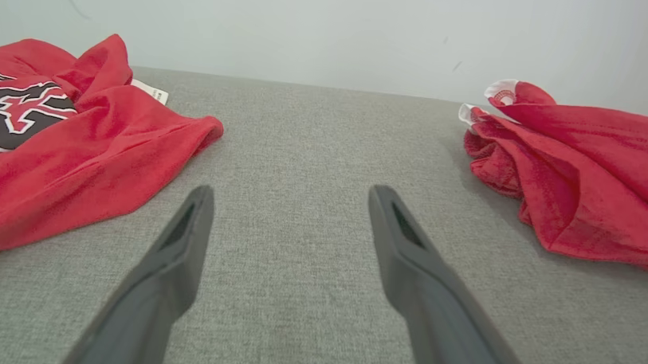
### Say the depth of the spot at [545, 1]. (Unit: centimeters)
around 56.8 cm

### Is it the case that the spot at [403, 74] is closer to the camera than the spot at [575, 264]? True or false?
false

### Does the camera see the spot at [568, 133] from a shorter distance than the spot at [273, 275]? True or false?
false

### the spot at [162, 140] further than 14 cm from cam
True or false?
true

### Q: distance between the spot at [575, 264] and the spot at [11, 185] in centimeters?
around 30.7 cm

